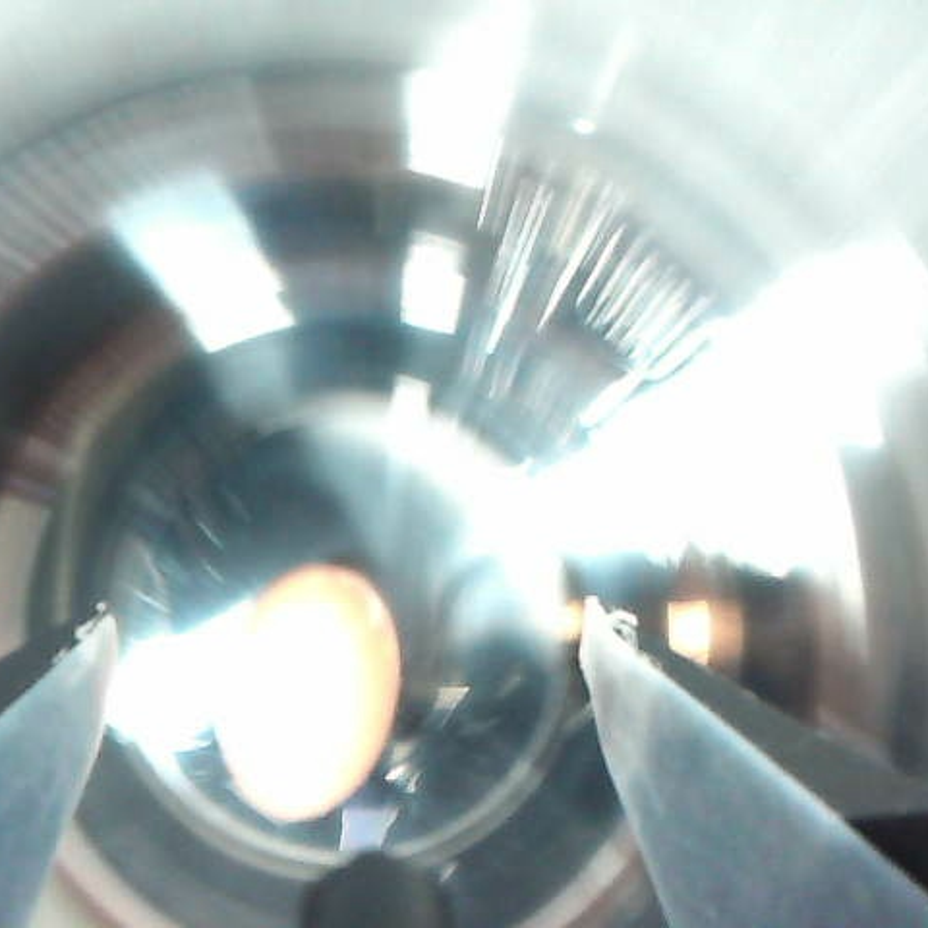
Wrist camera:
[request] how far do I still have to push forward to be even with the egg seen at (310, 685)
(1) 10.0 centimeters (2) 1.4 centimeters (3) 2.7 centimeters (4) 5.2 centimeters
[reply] (1)
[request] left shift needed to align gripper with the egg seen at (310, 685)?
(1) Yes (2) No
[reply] (1)
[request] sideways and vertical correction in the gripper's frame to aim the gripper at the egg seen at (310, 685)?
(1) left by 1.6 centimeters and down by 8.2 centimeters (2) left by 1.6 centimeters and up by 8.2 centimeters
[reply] (1)
